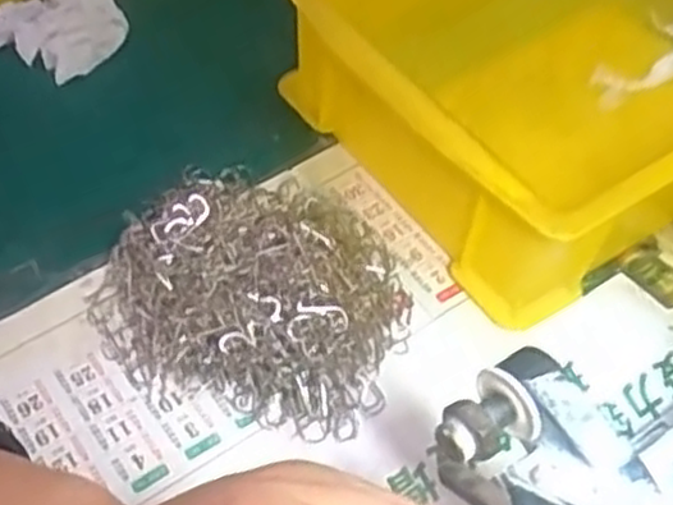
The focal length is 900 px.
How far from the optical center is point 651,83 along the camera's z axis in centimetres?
45.8

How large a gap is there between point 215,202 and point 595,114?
0.186 m

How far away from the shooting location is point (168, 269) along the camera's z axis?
1.207 ft

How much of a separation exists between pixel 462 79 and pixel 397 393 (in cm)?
16.2

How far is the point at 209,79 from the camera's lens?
0.468 metres

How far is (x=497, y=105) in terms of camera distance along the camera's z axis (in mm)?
436

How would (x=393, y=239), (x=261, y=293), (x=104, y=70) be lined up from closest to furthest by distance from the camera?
(x=261, y=293) < (x=393, y=239) < (x=104, y=70)

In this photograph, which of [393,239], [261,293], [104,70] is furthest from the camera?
[104,70]

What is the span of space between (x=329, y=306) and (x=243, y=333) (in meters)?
0.036

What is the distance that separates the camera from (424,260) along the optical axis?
393 mm

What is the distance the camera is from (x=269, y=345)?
0.346 m

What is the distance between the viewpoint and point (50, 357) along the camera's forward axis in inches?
13.72

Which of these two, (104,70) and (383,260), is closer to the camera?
(383,260)

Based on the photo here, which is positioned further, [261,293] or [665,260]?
[665,260]

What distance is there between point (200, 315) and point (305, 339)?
0.140ft

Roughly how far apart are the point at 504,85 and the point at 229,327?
0.613 ft

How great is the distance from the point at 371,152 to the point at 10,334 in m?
0.184

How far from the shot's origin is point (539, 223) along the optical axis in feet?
1.043

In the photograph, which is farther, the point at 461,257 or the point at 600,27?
the point at 600,27

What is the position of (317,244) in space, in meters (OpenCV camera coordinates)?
(-0.008, -0.003, 0.376)

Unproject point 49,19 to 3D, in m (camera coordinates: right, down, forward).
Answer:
(-0.143, -0.115, 0.443)

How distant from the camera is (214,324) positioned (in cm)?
35.0

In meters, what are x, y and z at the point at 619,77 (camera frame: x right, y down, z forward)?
(0.135, -0.084, 0.455)
